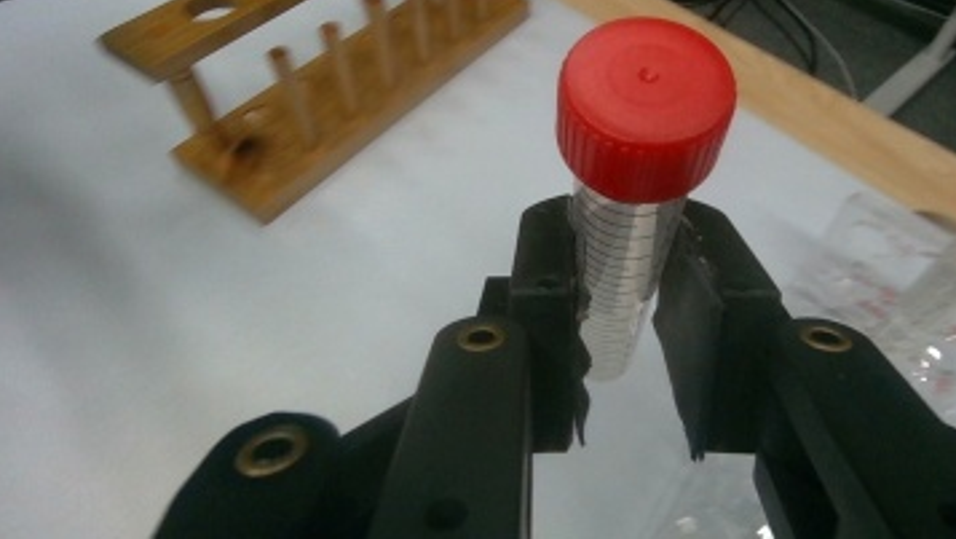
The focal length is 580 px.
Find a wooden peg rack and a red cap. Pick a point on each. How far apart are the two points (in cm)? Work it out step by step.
Wooden peg rack: at (269, 148), depth ~ 30.8 cm
Red cap: at (646, 81), depth ~ 5.4 cm
Difference across the image ~ 16.5 cm
Depth difference = 30.8 - 5.4 = 25.4 cm
Straight-line distance = sqrt(difference across the image**2 + depth difference**2) = sqrt(16.5**2 + 25.4**2) = 30.3 cm
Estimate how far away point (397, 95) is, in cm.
34.0
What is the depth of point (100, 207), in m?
0.295
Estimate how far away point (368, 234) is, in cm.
29.7
